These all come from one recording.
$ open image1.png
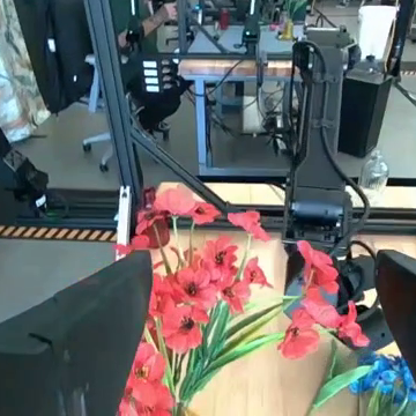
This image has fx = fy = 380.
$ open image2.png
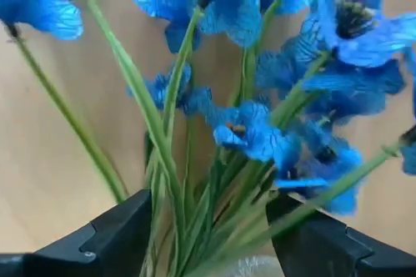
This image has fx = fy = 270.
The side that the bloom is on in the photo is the left.
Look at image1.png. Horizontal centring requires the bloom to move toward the left.
